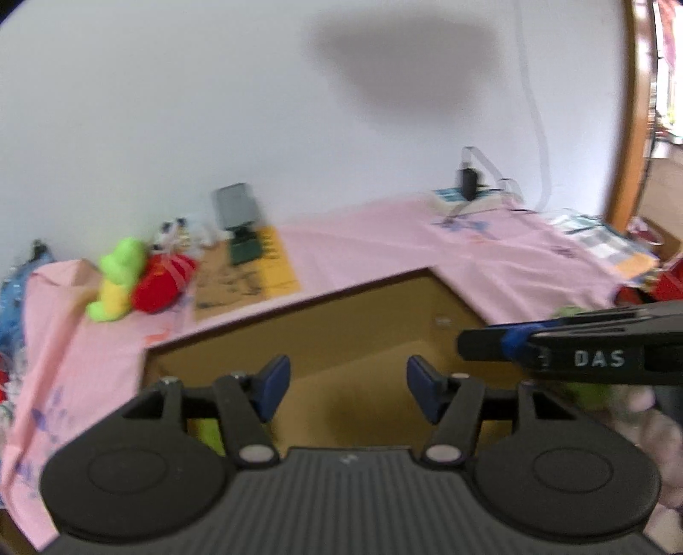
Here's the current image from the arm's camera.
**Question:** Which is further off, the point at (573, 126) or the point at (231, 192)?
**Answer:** point at (573, 126)

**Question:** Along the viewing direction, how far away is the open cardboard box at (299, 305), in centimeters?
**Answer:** 31.6

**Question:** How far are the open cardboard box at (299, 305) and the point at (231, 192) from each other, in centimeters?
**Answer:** 35.7

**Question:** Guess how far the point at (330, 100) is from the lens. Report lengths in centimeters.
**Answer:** 57.0

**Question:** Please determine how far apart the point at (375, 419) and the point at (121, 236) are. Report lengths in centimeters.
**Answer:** 62.4

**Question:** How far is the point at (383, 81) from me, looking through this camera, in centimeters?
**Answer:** 57.7

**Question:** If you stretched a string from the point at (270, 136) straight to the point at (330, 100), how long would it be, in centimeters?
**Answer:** 14.3

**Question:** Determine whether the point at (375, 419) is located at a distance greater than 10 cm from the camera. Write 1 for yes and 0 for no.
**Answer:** 1

